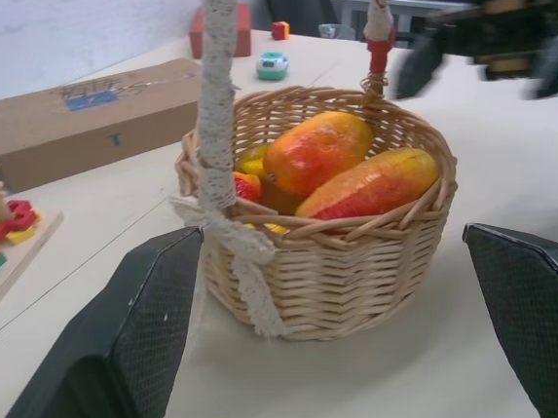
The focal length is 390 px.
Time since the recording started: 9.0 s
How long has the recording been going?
9.0 seconds
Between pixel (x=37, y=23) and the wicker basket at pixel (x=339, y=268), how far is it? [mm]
695
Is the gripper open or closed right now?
The gripper is open, with its two fingers spread wide apart.
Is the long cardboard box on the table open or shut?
The cardboard box looks shut.
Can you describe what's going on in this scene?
A woven basket holding red and yellow mango-like fruit sits on a white table, with pale lace wrapped around its handle. A long cardboard box and a few small colourful items are on the table behind and beside it. Two dark gripper fingers frame the view from below, and part of another dark device is blurred at the upper right.
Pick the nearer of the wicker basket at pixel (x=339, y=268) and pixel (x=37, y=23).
wicker basket at pixel (x=339, y=268)
